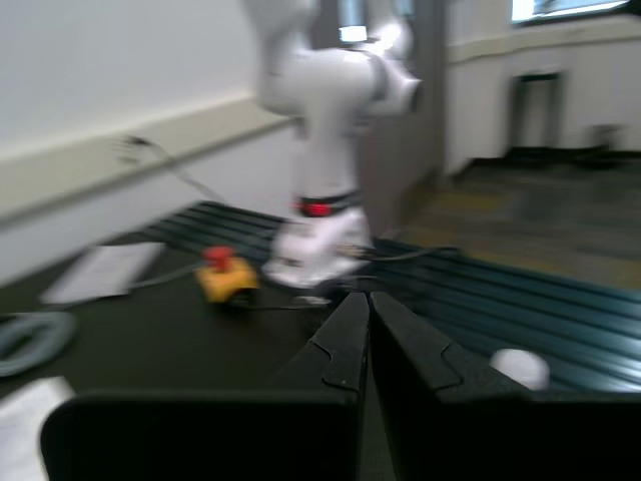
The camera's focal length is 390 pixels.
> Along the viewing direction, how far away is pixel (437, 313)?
about 60.8 cm
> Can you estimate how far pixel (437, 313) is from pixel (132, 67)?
about 100.0 cm
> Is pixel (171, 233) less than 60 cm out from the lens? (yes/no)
no
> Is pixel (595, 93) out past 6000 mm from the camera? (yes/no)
no
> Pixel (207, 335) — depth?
about 63.2 cm
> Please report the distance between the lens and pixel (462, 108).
about 359.9 cm
